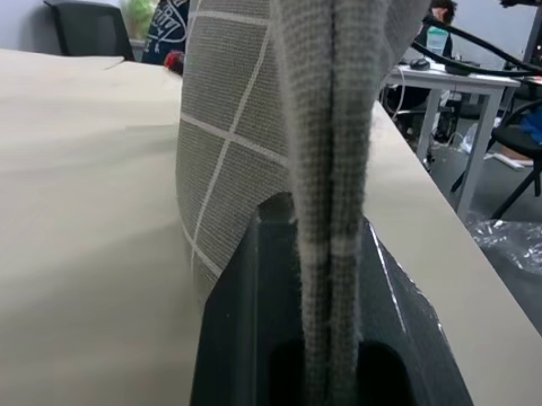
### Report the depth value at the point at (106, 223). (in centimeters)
roughly 22.6 cm

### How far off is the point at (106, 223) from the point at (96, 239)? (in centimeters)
roughly 1.6 cm

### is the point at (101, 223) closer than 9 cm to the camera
no

